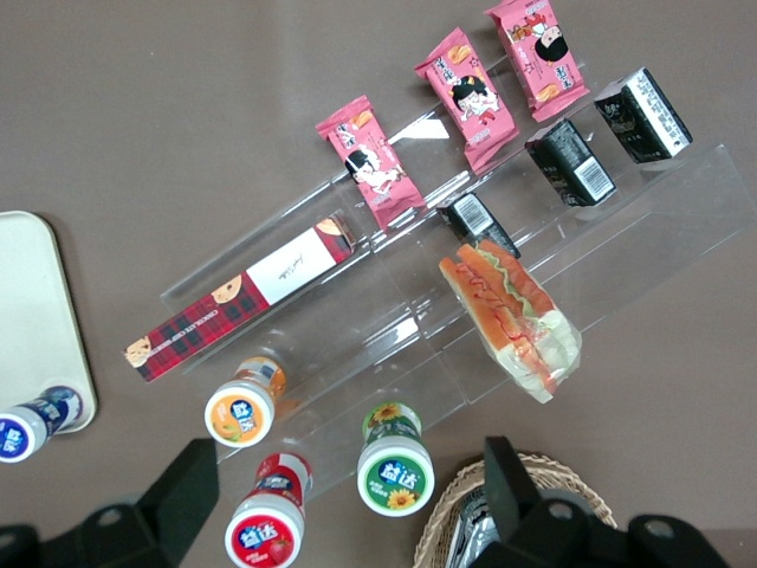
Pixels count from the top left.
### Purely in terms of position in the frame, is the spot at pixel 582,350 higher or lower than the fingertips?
higher

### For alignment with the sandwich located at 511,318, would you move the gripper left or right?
right

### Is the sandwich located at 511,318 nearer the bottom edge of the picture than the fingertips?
no

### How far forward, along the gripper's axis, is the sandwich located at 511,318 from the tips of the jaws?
14 cm

